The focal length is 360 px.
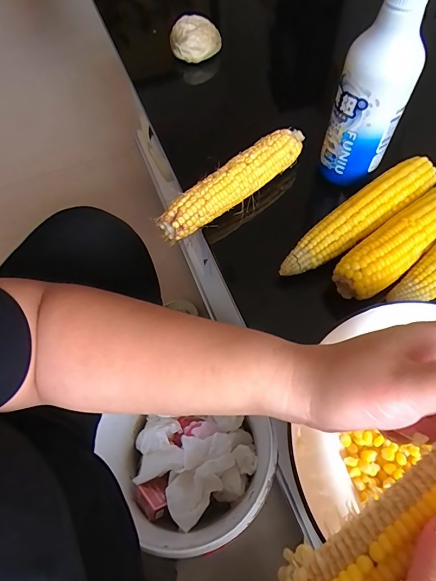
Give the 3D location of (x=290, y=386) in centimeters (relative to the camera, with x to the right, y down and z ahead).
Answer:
(4.0, 5.2, 19.6)

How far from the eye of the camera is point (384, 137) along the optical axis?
363mm

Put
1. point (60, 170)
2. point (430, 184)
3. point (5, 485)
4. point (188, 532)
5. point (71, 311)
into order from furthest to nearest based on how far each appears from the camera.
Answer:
point (60, 170) → point (188, 532) → point (430, 184) → point (71, 311) → point (5, 485)

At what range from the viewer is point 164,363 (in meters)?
0.225

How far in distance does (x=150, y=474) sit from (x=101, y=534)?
0.306 m

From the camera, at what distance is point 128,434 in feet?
2.108

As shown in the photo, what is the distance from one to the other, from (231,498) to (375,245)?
1.746 feet

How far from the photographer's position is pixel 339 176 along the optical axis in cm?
41.3

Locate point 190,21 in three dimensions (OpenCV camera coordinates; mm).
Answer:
(-41, -392, 526)

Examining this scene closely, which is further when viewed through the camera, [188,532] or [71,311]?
[188,532]

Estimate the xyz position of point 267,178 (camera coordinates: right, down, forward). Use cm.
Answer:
(5.5, -12.5, 40.3)

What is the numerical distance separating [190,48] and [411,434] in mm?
567

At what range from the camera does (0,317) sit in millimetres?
233

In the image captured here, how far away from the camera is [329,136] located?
0.388m

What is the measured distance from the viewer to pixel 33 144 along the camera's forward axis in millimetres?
1075

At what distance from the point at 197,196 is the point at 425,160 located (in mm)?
245

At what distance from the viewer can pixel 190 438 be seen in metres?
0.621

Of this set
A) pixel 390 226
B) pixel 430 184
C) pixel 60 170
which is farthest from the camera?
pixel 60 170

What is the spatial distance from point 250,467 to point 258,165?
0.494 metres

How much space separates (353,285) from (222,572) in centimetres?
60.7

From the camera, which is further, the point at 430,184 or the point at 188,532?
the point at 188,532

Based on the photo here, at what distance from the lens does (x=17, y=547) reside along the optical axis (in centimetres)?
18.5

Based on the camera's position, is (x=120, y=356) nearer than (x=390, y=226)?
Yes
